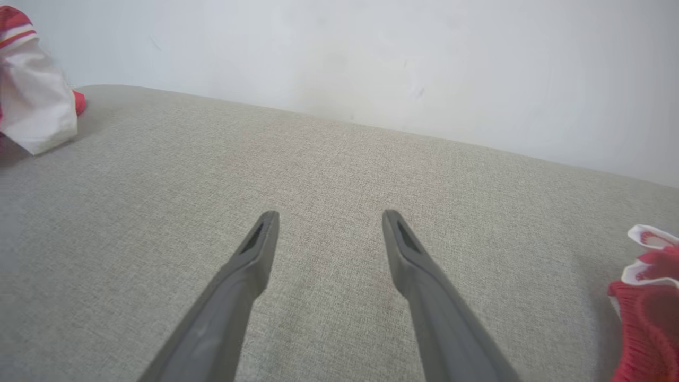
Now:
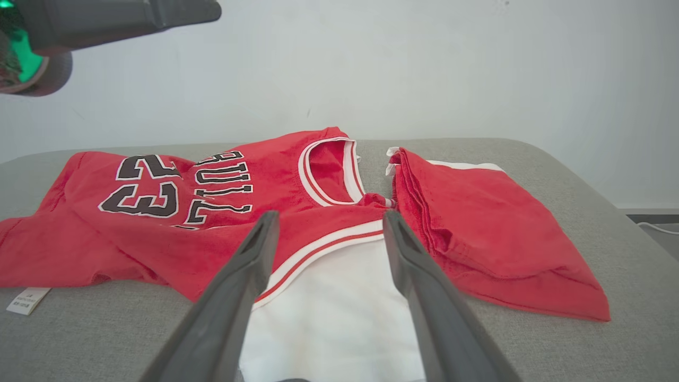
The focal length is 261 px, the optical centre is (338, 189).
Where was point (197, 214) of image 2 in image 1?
hidden
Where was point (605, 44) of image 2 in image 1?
out of view
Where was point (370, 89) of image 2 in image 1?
[525, 76]
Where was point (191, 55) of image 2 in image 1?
out of view
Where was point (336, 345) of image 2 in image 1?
out of view
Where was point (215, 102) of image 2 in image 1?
[305, 57]
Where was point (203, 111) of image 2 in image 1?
[289, 66]
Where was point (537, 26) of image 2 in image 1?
out of view
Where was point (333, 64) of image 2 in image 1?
[483, 28]
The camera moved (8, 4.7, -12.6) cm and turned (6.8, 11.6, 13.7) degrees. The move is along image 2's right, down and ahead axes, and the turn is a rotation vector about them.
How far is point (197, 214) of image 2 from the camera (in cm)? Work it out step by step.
Match in image 1: hidden, so can't triangulate
Depth ≈ 25.3 cm
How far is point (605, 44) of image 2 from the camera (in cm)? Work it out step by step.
Match in image 1: out of view, so can't triangulate
Depth ≈ 47.5 cm
